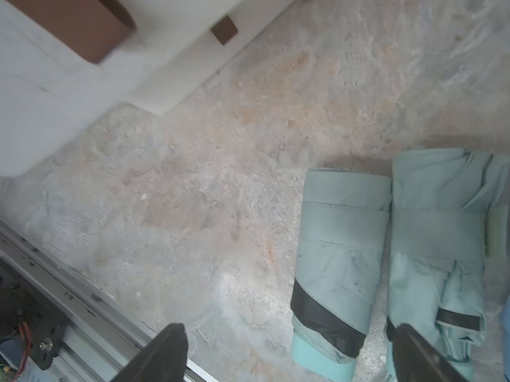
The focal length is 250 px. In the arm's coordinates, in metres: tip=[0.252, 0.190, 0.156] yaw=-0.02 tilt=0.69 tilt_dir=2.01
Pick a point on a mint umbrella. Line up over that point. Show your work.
Mint umbrella: pixel (341, 247)
Going straight down, the gripper lands at: (339, 276)
Gap right in the picture ≈ 0.003 m
Gap up in the picture ≈ 0.021 m
Picture right, in the arm's axes = (cos(yaw), sin(yaw)) = (cos(-0.02), sin(-0.02)) = (1.000, -0.020)
Picture up, in the arm's axes = (-sin(yaw), cos(yaw)) = (0.020, 1.000)
Move = gap right · picture right + gap up · picture up = 0.003 · (1.000, -0.020) + 0.021 · (0.020, 1.000) = (0.003, 0.021) m
New position = tip + move = (0.252, 0.190) + (0.003, 0.021) = (0.255, 0.211) m
Length of the move = √(0.003² + 0.021²) = 0.021 m
Lined up before moving (within 0.02 m)? 0.021 ≥ 0.02, so no
